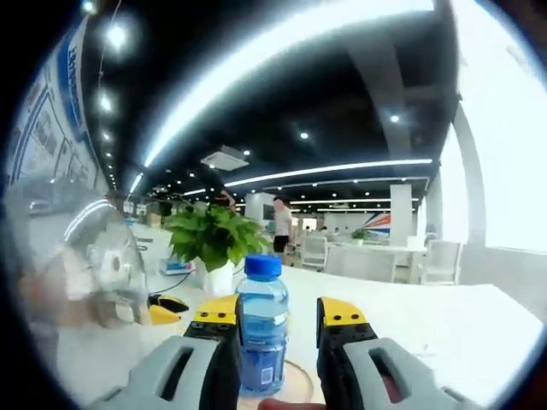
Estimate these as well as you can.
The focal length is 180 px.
**Question:** In this picture, how far from the camera is the point at (195,131)? Roughly is fine.
**Answer:** That's 3.1 metres.

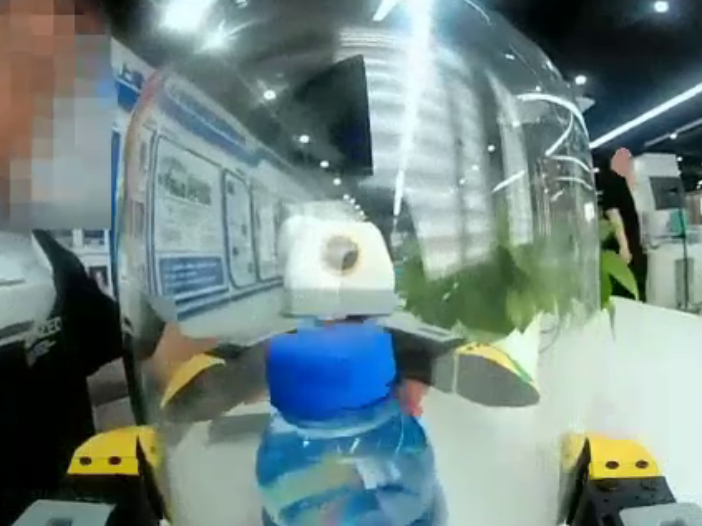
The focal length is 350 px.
**Question:** In this picture, how far from the camera is the point at (643,321)? Roughly is fine.
**Answer:** That's 0.7 metres.

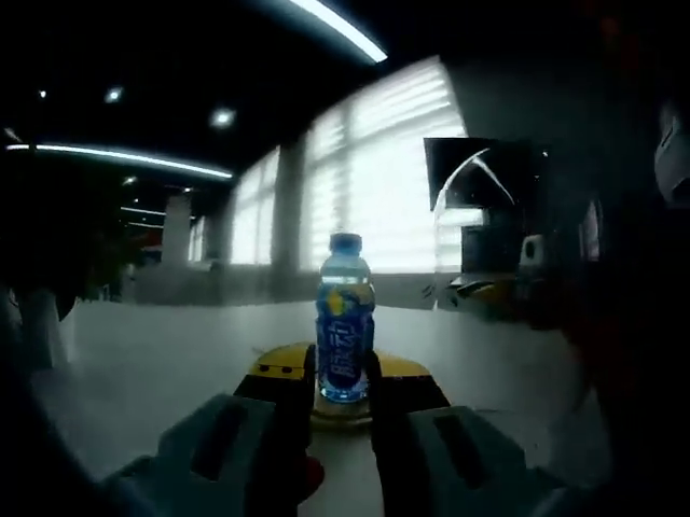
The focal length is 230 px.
**Question:** In this picture, how far from the camera is the point at (383,224)? Roughly is fine.
**Answer:** That's 1.8 metres.

